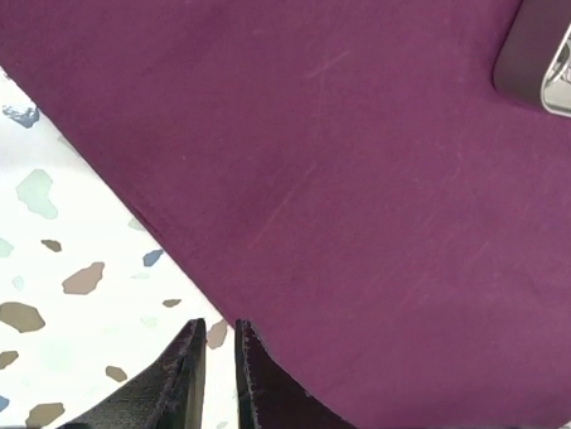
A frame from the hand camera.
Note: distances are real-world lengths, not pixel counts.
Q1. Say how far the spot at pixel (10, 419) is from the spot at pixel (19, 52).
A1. approx. 18.3 cm

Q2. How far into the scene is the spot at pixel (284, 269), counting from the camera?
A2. approx. 24.1 cm

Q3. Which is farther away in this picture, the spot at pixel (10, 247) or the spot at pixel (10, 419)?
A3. the spot at pixel (10, 419)

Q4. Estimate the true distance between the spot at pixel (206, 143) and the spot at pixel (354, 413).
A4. approx. 21.0 cm

